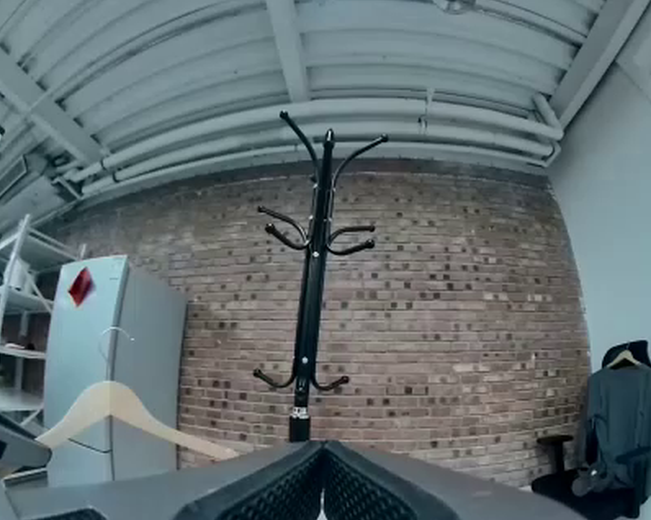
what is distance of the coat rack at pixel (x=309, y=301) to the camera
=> Looks like 546 millimetres.
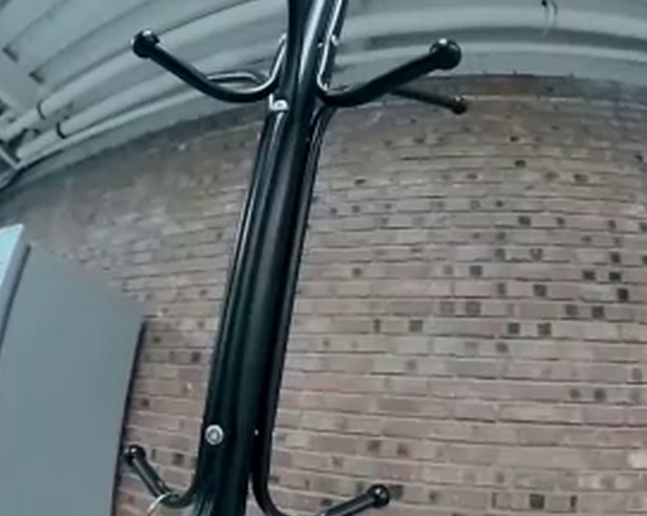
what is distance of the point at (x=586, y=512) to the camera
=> Looks like 618 millimetres.
